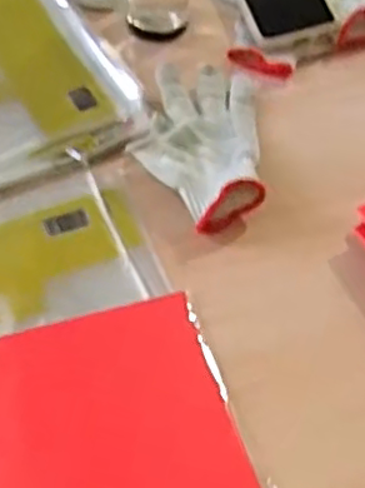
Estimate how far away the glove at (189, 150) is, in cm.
65.4
